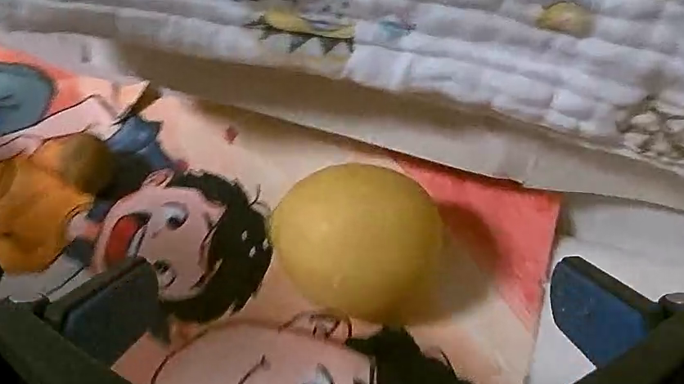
[request] From which side should air be blown at the small brownish fruit @ (83,162) to move it away from the photo's middle, left or right?
a) right b) left
[reply] a) right
[request] If someone looked at this image through the back of the sheet, on which side of the small brownish fruit @ (83,162) would they see the yellow fruit @ (357,237), right or left?
a) right b) left
[reply] b) left
